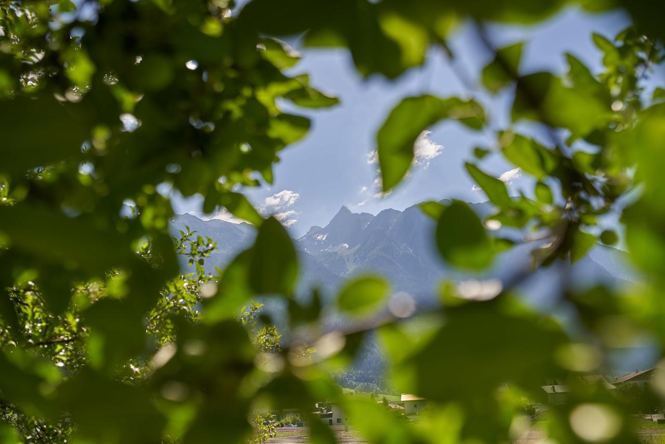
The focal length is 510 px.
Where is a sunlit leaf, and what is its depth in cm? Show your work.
Position in the image: (463, 237)
Opposite edges: (447, 206), (479, 268)
Size in the image = √((479 - 447)² + (268 - 206)²) = 70 px
Actual size ≈ 3.9 cm
Depth = focal length × actual size / size in the image = 510 × 3.9 / 70 = 28.4 cm
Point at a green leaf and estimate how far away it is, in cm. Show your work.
Position in the image: (484, 351)
Opposite edges: (414, 368), (563, 335)
Size in the image = √((563 - 414)² + (368 - 335)²) = 153 px
Actual size ≈ 6.2 cm
Depth = focal length × actual size / size in the image = 510 × 6.2 / 153 = 20.7 cm
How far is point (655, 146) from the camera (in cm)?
20.6
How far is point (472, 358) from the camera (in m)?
0.205
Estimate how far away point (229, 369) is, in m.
0.337
